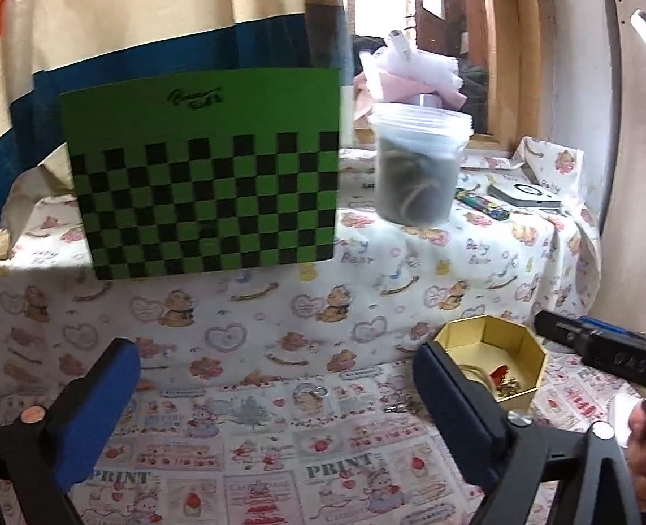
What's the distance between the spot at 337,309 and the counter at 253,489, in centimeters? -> 16.8 centimeters
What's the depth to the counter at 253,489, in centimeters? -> 22.0 centimeters
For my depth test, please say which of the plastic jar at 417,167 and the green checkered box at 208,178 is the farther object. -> The plastic jar
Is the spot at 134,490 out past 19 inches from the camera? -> No
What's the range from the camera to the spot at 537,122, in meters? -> 0.419 meters
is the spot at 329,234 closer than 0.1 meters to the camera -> No
